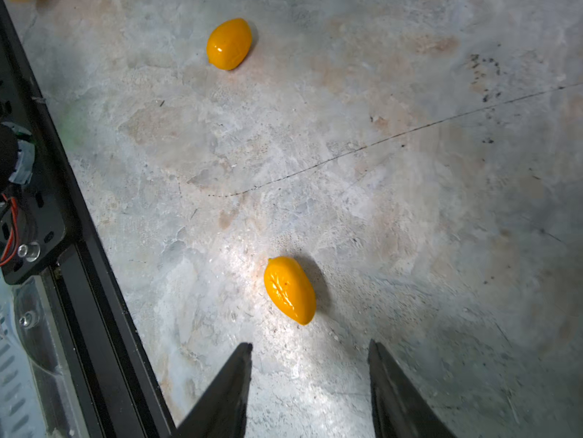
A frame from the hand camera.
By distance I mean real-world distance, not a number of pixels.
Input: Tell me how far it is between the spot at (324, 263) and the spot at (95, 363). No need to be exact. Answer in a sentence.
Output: My estimate is 18cm.
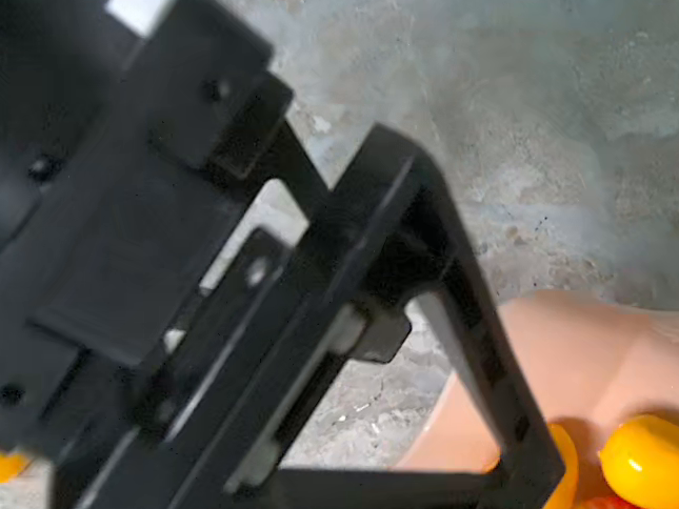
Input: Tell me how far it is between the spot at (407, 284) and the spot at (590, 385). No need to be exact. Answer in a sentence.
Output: My estimate is 12cm.
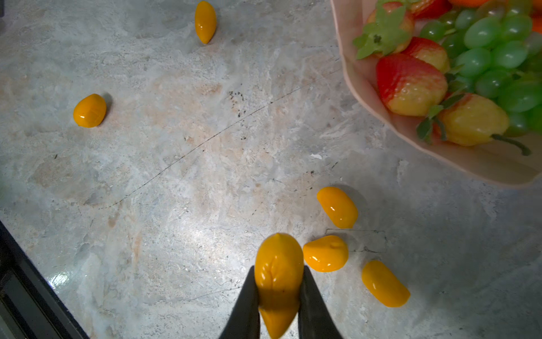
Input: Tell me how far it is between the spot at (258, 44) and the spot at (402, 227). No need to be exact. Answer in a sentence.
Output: My estimate is 24cm.
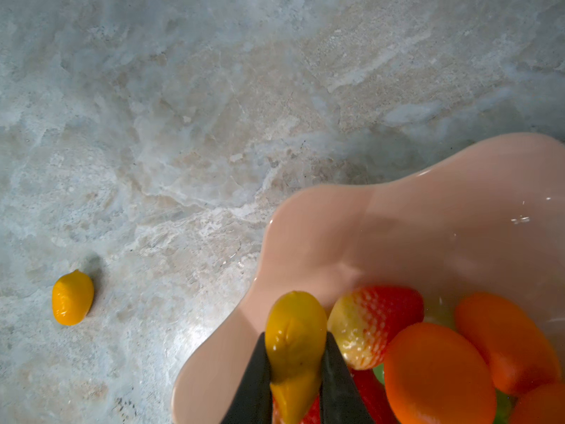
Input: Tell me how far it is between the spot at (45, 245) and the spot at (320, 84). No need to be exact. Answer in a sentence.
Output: My estimate is 27cm.
